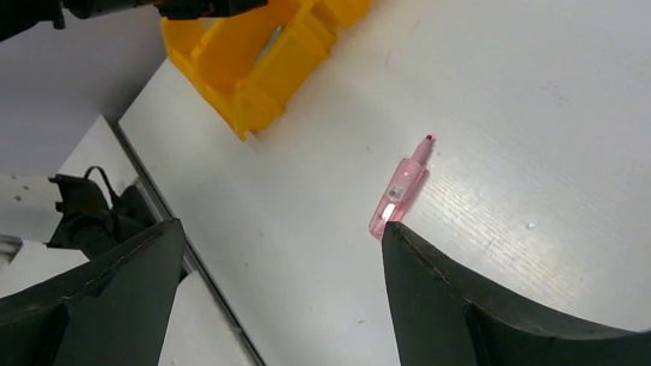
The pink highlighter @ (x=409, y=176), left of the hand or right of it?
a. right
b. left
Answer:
a
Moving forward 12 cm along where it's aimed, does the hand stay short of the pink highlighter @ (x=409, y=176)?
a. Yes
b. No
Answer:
a
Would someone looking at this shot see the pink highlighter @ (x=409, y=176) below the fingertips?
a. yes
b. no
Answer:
b
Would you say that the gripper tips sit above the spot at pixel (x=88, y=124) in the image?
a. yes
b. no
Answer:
b
